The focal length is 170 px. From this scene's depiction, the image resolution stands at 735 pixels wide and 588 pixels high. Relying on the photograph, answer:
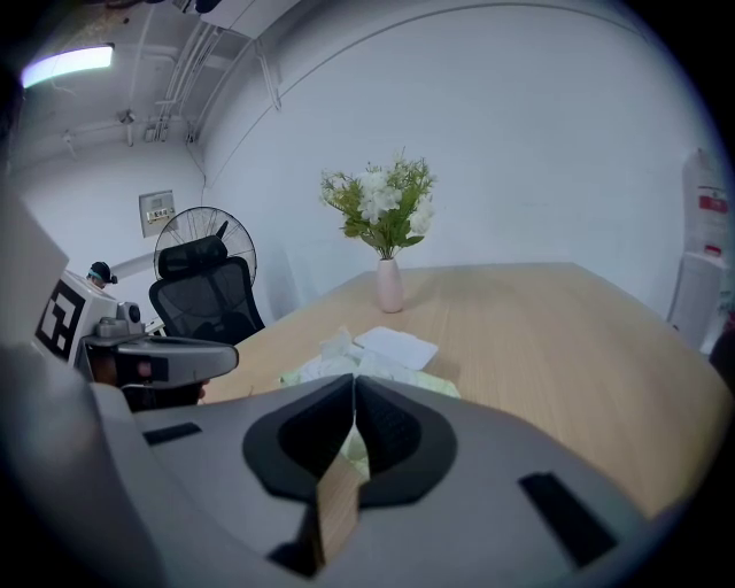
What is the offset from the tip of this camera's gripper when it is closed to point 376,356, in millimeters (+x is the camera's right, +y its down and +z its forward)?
(22, 13, 70)

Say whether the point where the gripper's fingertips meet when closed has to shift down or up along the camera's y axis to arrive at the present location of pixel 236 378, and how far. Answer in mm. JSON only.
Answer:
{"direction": "down", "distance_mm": 103}

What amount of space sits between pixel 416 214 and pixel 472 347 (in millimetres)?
231

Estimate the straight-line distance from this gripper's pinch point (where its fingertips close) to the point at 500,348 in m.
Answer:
0.239

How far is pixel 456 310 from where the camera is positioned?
347 millimetres

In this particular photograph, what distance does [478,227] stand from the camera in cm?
60.6

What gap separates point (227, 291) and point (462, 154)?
123.7 centimetres

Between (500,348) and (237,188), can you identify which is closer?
(500,348)

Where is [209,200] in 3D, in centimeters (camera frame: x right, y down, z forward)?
(-200.8, -123.7, 168.9)

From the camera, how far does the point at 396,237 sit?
13.09 inches

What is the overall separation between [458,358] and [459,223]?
62.9 centimetres

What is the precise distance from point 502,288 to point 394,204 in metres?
0.363

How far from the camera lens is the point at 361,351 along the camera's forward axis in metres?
0.185

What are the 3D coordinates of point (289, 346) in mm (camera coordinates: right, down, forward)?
(-151, 112, 345)

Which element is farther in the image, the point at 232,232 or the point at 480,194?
the point at 232,232

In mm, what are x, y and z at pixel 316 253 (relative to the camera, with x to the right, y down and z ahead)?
(-292, -263, 1090)

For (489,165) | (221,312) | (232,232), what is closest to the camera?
(489,165)

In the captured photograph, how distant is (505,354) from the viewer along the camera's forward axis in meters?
0.198

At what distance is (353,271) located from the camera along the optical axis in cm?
100.0

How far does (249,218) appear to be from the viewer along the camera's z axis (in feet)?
4.394

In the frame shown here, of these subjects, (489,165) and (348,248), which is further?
(348,248)

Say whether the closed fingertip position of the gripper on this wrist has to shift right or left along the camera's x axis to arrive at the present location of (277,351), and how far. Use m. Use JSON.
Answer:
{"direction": "left", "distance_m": 0.168}

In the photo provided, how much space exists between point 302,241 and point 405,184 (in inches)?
39.02

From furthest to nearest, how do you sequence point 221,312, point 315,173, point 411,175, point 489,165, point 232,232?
point 232,232 → point 315,173 → point 221,312 → point 489,165 → point 411,175

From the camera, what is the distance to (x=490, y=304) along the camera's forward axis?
0.330m

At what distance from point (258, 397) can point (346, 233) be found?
0.372m

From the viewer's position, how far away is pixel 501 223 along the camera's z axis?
1.814 ft
